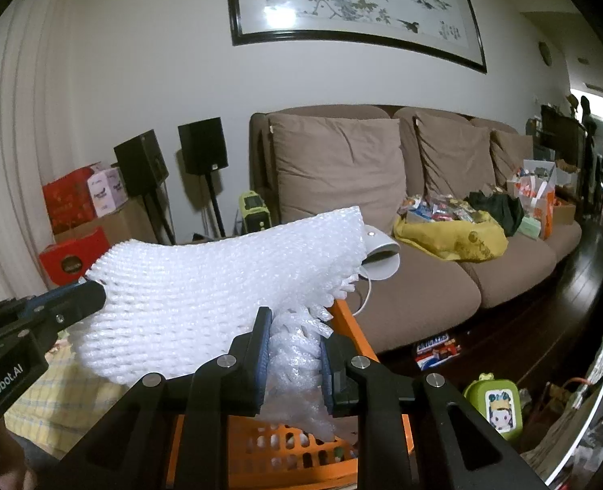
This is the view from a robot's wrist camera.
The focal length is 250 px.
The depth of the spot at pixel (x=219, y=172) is 43.9 in.
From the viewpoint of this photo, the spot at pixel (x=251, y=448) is 8.2 in away.
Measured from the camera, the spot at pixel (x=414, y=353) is 32.5 in away.
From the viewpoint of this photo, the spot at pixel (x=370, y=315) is 22.3 in away.
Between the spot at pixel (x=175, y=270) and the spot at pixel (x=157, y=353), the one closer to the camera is the spot at pixel (x=157, y=353).
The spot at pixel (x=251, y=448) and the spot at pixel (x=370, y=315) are 16.7 in apart.
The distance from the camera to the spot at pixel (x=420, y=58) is 39.9 in.
